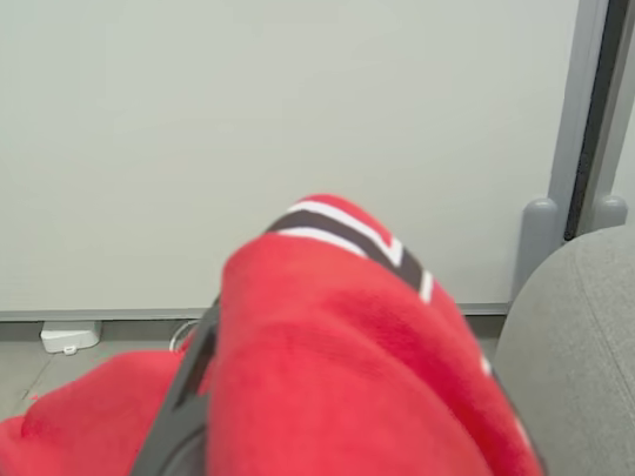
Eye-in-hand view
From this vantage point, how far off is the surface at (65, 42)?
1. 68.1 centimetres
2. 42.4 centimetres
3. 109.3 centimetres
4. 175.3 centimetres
1
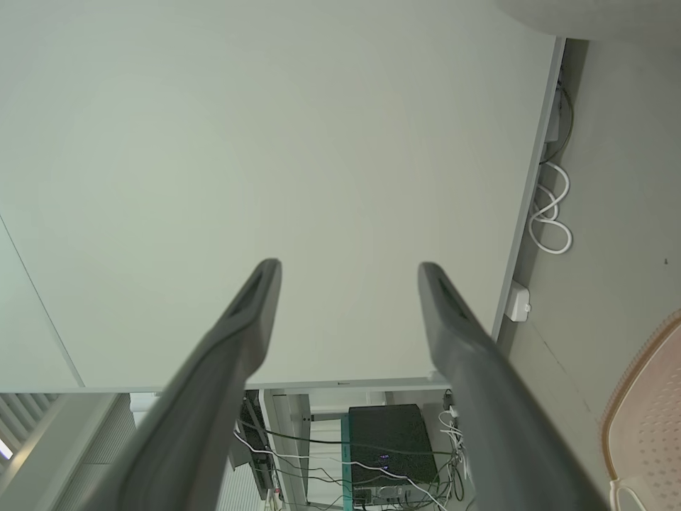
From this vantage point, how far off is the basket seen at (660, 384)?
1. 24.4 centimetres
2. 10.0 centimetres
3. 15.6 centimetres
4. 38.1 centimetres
4
